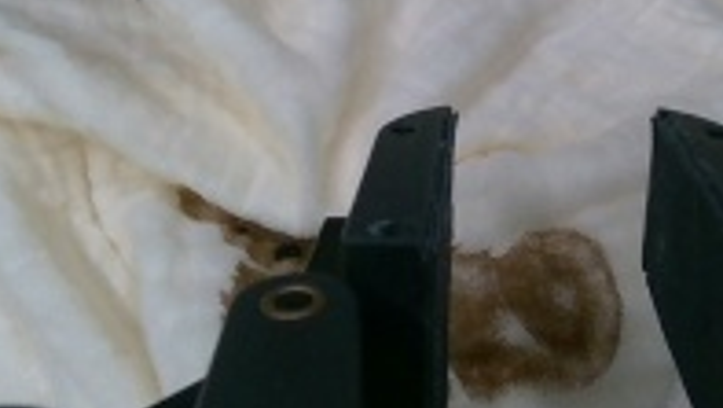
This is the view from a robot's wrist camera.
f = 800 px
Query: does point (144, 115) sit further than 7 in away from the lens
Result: no
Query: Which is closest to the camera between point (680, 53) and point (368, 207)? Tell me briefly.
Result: That would be point (368, 207).
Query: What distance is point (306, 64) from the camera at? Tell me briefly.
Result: Somewhere near 5.4 in.
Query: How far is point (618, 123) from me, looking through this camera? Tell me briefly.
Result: It's about 5.2 in away.
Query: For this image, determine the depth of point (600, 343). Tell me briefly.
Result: It's about 5.0 in away.
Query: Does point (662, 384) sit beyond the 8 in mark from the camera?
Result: no
